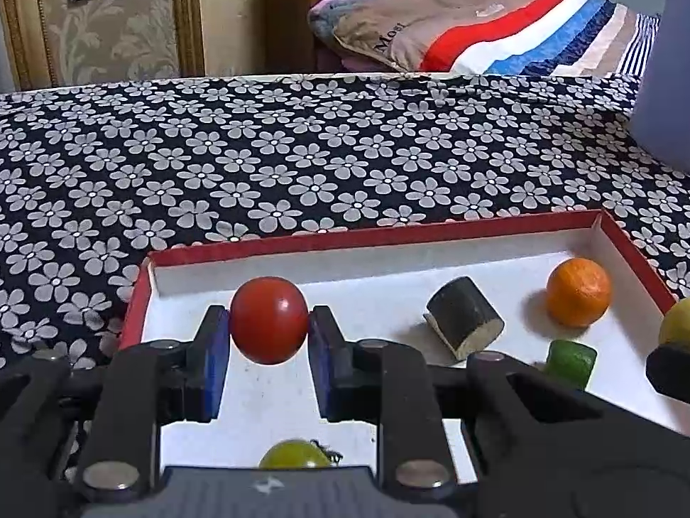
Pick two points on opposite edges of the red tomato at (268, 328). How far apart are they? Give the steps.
Real size ≈ 2.4 cm
Edge pixels: (268, 277), (268, 364)
Size in pixels = 364 − 277 = 87 px
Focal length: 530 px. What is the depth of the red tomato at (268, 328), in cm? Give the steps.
Depth = focal length × real size / size in pixels = 530 × 2.4 / 87 = 14.6 cm
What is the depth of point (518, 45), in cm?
115.8
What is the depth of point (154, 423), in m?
0.073
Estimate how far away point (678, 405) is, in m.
0.226
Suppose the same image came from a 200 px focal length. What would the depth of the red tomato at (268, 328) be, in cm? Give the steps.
Depth = focal length × real size / size in pixels = 200 × 2.4 / 87 = 5.5 cm
